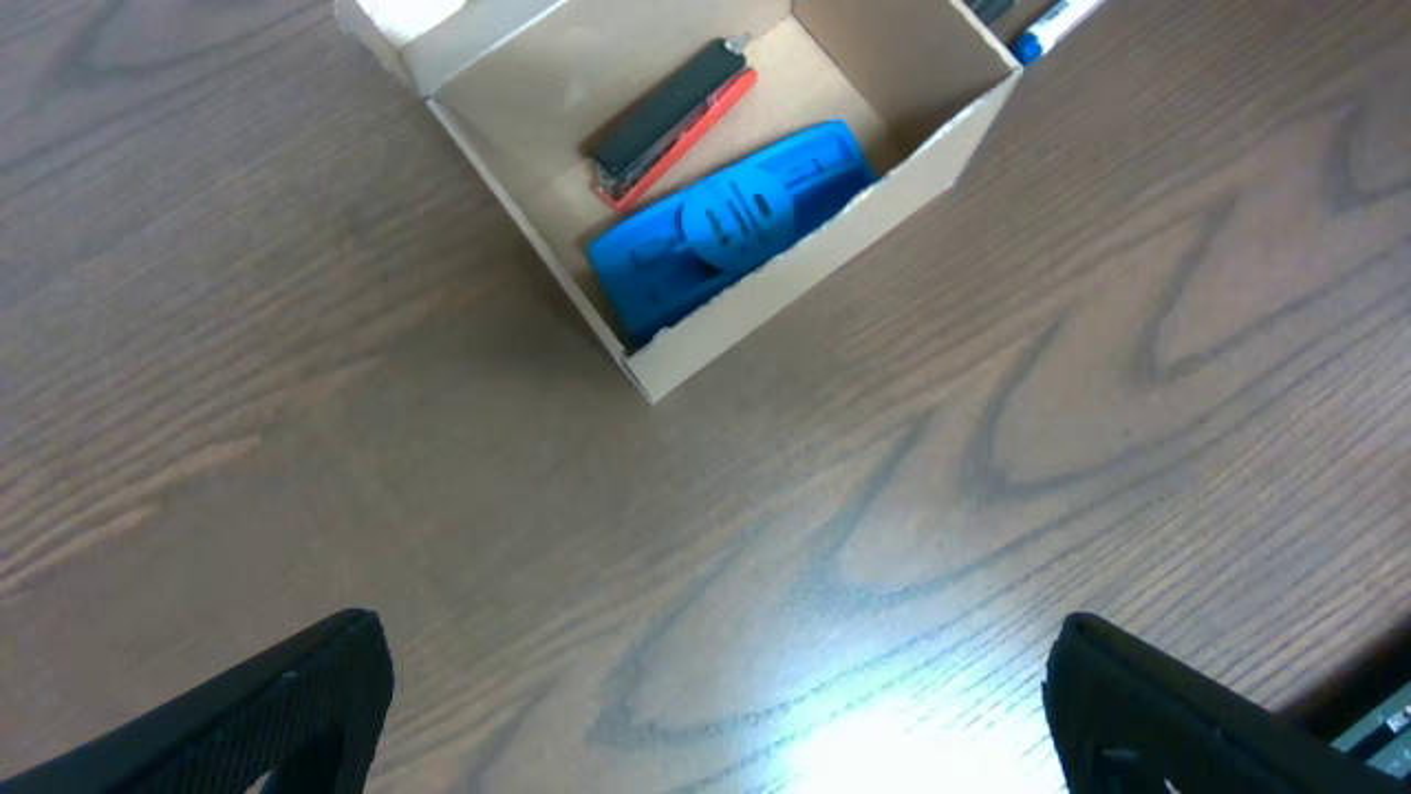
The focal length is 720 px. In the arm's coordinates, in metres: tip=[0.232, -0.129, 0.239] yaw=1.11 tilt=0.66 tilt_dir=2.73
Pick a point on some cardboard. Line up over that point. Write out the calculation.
Cardboard: at (525, 69)
Where the gripper would land: (726, 575)
Offset right in the picture ≈ -0.085 m
Offset up in the picture ≈ 0.210 m
Picture right, in the arm's axes = (cos(yaw), sin(yaw)) = (cos(1.11), sin(1.11)) = (0.445, 0.896)
Picture up, in the arm's axes = (-sin(yaw), cos(yaw)) = (-0.896, 0.445)
Move = offset right × picture right + offset up × picture up = -0.085 × (0.445, 0.896) + 0.210 × (-0.896, 0.445) = (-0.226, 0.017) m
Target = tip + move = (0.232, -0.129) + (-0.226, 0.017) = (0.006, -0.112) m
Distance to move = √((-0.226)² + 0.017²) = 0.227 m
Lined up before moving (within 0.02 m)? 0.227 ≥ 0.02, so no
